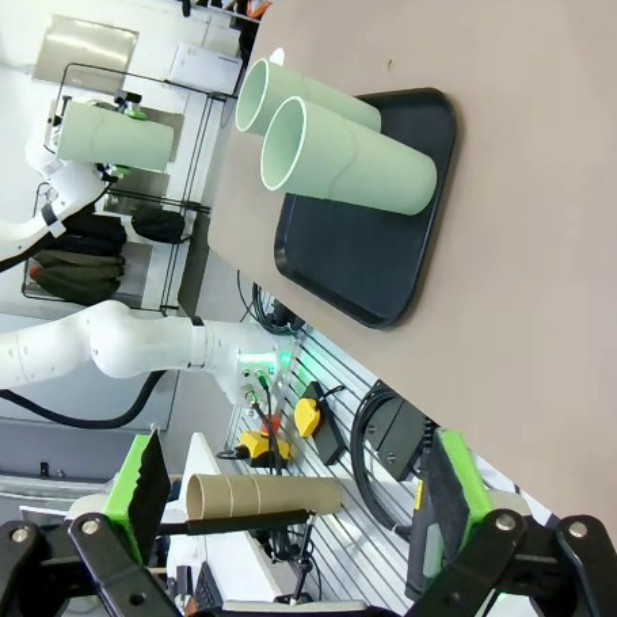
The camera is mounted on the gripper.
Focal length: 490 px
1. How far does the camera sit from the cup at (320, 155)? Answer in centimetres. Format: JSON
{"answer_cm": 39.7}
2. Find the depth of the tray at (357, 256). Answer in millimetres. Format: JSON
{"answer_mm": 577}
